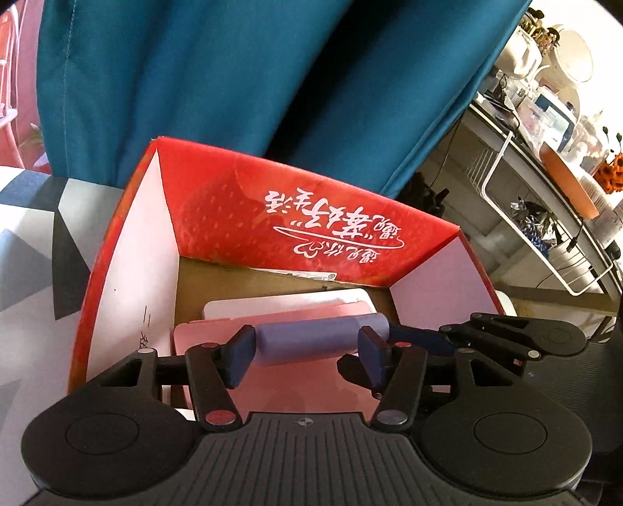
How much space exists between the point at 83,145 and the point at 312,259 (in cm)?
28.3

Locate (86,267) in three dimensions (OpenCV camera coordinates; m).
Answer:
(-0.203, 0.005, 0.213)

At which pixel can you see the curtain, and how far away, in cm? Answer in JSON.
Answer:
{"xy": [234, 78], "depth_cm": 19.4}

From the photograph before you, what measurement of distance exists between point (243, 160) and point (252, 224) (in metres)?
0.059

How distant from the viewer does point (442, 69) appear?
0.206 metres

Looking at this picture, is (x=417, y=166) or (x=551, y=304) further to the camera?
(x=551, y=304)

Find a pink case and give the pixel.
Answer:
(296, 393)

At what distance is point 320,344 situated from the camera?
15.6cm

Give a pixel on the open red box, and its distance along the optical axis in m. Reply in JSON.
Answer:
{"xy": [312, 218], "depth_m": 0.241}

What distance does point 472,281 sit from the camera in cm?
25.7

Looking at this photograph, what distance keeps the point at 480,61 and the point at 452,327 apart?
0.296 metres

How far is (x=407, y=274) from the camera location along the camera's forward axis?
32.6cm

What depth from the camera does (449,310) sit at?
10.65 inches

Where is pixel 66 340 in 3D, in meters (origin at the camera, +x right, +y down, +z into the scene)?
(-0.191, 0.062, 0.167)

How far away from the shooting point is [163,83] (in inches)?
7.34

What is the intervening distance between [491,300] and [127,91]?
0.387 metres

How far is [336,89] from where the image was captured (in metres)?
0.237

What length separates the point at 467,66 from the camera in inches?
8.38

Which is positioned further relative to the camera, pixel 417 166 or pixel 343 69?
pixel 417 166

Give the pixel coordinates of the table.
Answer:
(35, 249)

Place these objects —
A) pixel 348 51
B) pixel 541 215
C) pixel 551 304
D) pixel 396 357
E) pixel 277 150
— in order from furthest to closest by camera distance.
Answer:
1. pixel 551 304
2. pixel 541 215
3. pixel 277 150
4. pixel 348 51
5. pixel 396 357

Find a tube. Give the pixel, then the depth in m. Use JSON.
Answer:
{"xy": [308, 345], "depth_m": 0.153}
